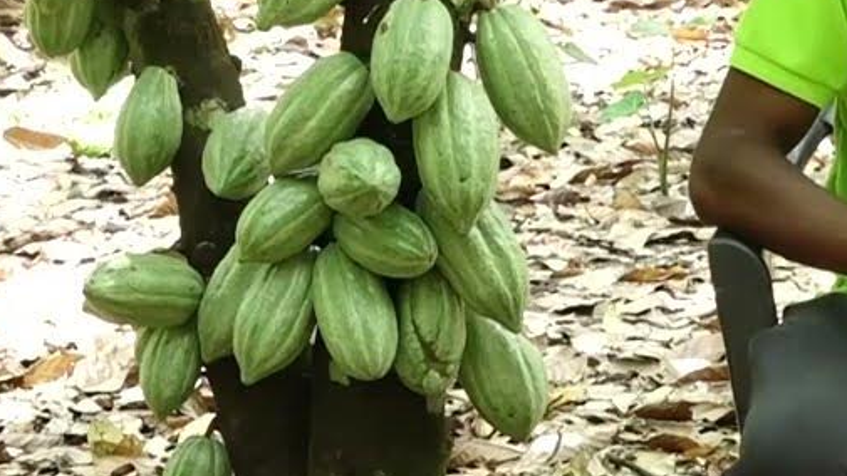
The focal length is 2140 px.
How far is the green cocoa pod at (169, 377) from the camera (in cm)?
210.4
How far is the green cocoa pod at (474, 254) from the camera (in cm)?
196.4
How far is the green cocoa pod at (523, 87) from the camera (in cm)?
196.8
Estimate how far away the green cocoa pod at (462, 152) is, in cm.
191.5
